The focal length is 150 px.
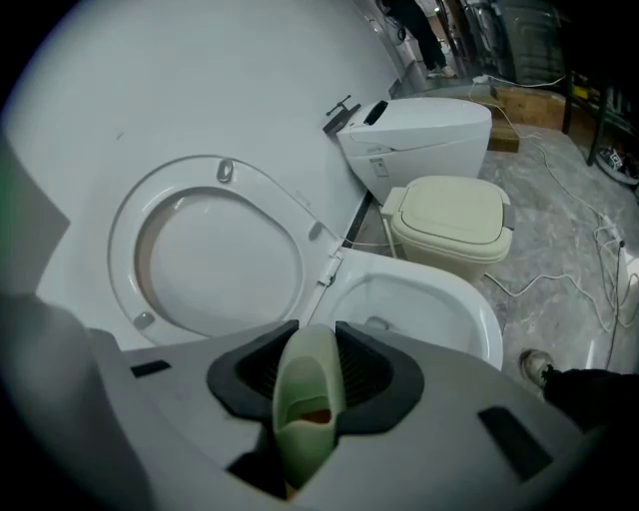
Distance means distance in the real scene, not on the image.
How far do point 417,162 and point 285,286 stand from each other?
0.624 metres

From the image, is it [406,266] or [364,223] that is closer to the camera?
[406,266]

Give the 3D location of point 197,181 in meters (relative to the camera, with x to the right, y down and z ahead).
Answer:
(-0.179, -0.103, 0.173)

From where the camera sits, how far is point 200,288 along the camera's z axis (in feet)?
0.667

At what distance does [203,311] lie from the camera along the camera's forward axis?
0.205 m

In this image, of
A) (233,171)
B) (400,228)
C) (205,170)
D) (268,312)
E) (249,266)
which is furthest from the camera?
(400,228)

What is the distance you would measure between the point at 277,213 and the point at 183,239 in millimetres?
160

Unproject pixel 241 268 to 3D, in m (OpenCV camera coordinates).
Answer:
(-0.136, 0.031, 0.244)

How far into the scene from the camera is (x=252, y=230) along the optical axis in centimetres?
24.6

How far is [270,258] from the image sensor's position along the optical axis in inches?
10.79

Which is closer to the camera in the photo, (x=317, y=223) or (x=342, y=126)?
(x=317, y=223)

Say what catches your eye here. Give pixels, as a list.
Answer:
- white ceramic toilet bowl (468,298)

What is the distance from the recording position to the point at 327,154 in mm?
633

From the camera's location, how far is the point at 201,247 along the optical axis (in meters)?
0.201

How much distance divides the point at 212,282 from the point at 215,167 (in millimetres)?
184

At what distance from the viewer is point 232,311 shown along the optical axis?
23.8 cm

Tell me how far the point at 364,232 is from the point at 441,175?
494mm

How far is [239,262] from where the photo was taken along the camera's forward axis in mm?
241
